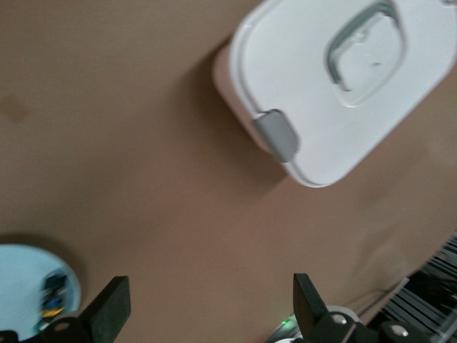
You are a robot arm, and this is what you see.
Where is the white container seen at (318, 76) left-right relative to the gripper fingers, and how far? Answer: Right by 0.11 m
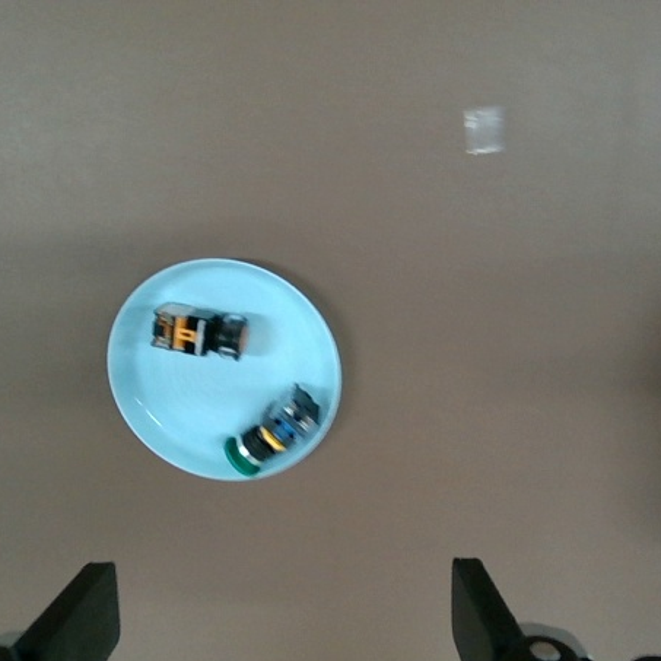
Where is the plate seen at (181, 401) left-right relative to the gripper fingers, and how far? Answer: Left by 0.11 m
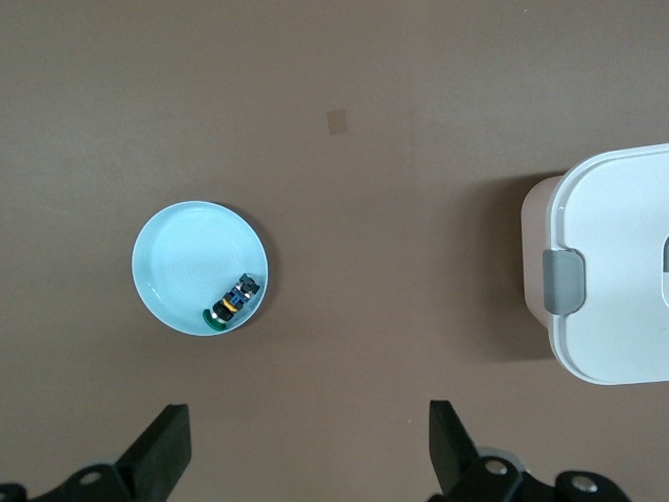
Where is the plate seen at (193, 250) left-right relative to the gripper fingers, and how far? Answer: Left by 0.19 m
